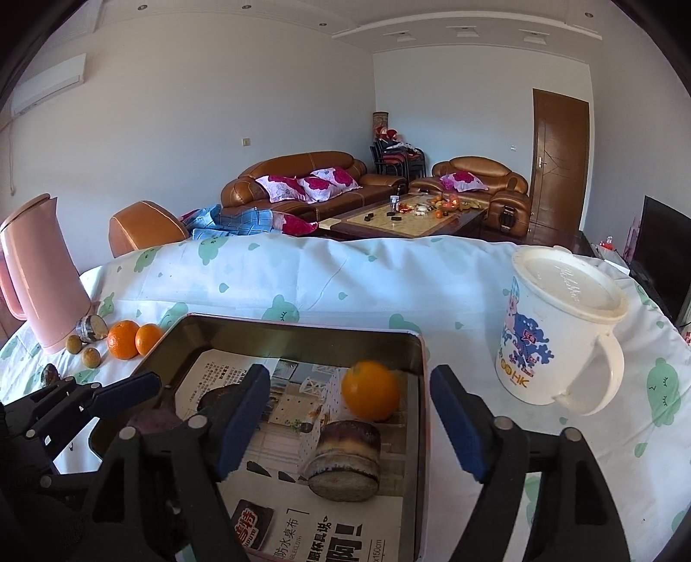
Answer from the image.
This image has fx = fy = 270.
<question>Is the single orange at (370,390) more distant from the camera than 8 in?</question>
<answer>No.</answer>
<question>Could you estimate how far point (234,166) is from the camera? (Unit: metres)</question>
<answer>About 2.39 m.</answer>
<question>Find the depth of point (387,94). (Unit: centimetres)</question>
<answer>About 349 cm.</answer>
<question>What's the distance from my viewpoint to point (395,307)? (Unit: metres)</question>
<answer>About 0.25 m.</answer>
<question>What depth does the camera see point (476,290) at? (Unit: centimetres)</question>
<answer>About 24 cm.</answer>
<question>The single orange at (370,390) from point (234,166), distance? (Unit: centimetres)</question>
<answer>About 293 cm.</answer>
